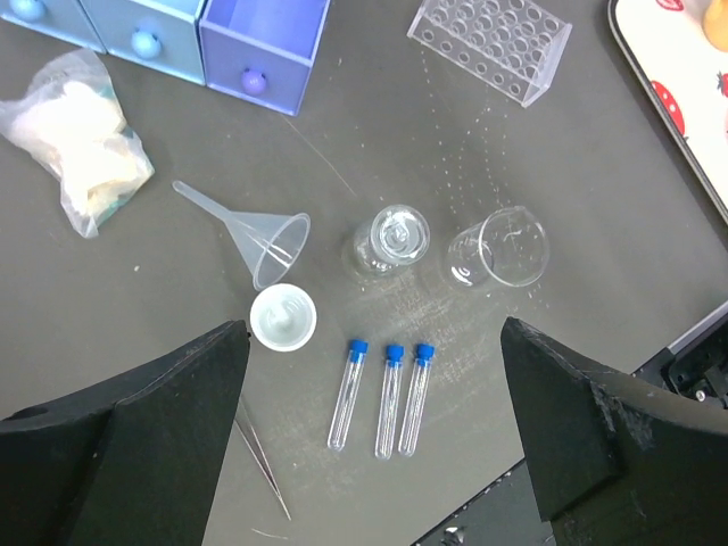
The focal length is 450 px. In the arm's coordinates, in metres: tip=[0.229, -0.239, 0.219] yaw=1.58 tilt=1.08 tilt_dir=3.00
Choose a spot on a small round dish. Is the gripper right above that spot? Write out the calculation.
Small round dish: pixel (282, 316)
Where the gripper would land: (307, 346)
Gap right in the picture: about -0.021 m
Gap up in the picture: about 0.020 m
Picture right, in the arm's axes = (cos(yaw), sin(yaw)) = (cos(1.58), sin(1.58)) = (-0.009, 1.000)
Picture up, in the arm's axes = (-sin(yaw), cos(yaw)) = (-1.000, -0.009)
Move = gap right * picture right + gap up * picture up = -0.021 * (-0.009, 1.000) + 0.020 * (-1.000, -0.009) = (-0.020, -0.021) m
Target = tip + move = (0.229, -0.239) + (-0.020, -0.021) = (0.209, -0.260) m
Distance to move = sqrt((-0.020)^2 + (-0.021)^2) = 0.029 m
Lined up (within 0.02 m)? 0.029 >= 0.02, so no
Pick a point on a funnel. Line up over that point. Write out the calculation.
Funnel: pixel (256, 233)
Where the gripper would land: (307, 346)
Gap right in the picture: about -0.041 m
Gap up in the picture: about 0.073 m
Picture right, in the arm's axes = (cos(yaw), sin(yaw)) = (cos(1.58), sin(1.58)) = (-0.009, 1.000)
Picture up, in the arm's axes = (-sin(yaw), cos(yaw)) = (-1.000, -0.009)
Move = gap right * picture right + gap up * picture up = -0.041 * (-0.009, 1.000) + 0.073 * (-1.000, -0.009) = (-0.073, -0.042) m
Target = tip + move = (0.229, -0.239) + (-0.073, -0.042) = (0.156, -0.281) m
Distance to move = sqrt((-0.073)^2 + (-0.042)^2) = 0.084 m
Lined up to begin with (within 0.02 m)? 0.084 >= 0.02, so no
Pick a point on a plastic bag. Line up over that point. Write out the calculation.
Plastic bag: pixel (74, 148)
Where the gripper would land: (307, 346)
Gap right in the picture: about -0.158 m
Gap up in the picture: about 0.123 m
Picture right, in the arm's axes = (cos(yaw), sin(yaw)) = (cos(1.58), sin(1.58)) = (-0.009, 1.000)
Picture up, in the arm's axes = (-sin(yaw), cos(yaw)) = (-1.000, -0.009)
Move = gap right * picture right + gap up * picture up = -0.158 * (-0.009, 1.000) + 0.123 * (-1.000, -0.009) = (-0.122, -0.159) m
Target = tip + move = (0.229, -0.239) + (-0.122, -0.159) = (0.107, -0.398) m
Distance to move = sqrt((-0.122)^2 + (-0.159)^2) = 0.200 m
Lined up to begin with (within 0.02 m)? 0.200 >= 0.02, so no
